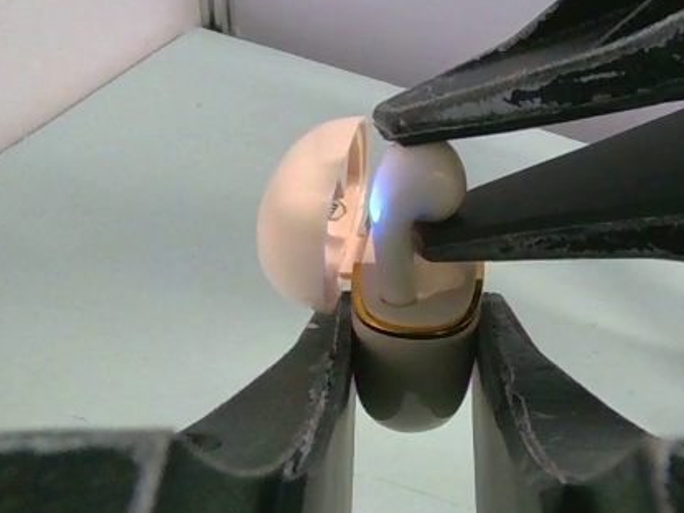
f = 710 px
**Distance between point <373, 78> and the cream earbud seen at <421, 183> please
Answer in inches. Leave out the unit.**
27.5

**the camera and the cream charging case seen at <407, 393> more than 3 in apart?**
Yes.

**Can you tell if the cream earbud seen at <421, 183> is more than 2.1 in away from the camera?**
Yes.

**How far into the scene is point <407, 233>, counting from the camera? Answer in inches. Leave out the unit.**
4.6

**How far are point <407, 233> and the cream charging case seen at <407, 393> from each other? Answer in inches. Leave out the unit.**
1.1

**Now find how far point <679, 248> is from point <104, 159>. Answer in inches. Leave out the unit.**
24.5

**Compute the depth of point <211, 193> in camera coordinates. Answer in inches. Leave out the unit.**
24.8

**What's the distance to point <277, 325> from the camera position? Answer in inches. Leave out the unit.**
20.7

